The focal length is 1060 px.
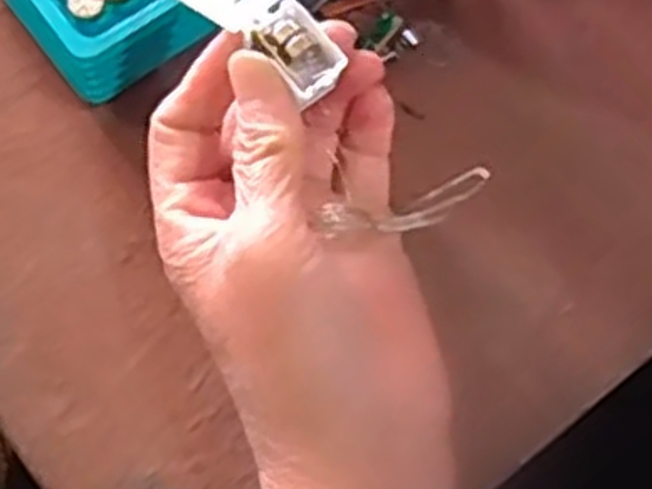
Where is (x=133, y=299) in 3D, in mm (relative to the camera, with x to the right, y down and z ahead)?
(-61, 17, 331)

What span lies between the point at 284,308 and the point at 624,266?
12.8cm

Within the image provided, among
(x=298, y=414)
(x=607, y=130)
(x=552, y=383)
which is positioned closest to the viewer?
(x=298, y=414)

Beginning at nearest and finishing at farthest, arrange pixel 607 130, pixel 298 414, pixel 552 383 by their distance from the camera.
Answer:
pixel 298 414
pixel 552 383
pixel 607 130

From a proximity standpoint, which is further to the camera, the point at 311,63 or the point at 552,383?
the point at 552,383

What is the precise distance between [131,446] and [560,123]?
6.90 inches

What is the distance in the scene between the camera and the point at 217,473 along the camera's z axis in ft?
1.030

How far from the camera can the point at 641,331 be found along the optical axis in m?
0.336

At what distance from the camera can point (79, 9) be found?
1.076ft

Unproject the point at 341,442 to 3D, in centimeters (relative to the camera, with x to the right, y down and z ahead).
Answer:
(0.4, 5.1, 27.1)

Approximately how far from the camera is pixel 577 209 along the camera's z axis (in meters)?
0.348

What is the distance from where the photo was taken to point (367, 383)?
278 millimetres

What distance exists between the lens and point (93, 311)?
33.1cm

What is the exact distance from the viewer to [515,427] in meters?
0.321

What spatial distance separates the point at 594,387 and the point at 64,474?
0.163 metres

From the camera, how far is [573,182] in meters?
0.352

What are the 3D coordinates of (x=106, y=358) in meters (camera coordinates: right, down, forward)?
(-0.068, 0.036, 0.326)

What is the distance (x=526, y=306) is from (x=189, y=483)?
0.118 m

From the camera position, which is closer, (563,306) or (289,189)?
(289,189)

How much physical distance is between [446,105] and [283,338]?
0.128 meters

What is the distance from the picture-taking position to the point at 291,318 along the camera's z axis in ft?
0.884

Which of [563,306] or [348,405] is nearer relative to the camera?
[348,405]

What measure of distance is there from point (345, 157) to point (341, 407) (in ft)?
0.294
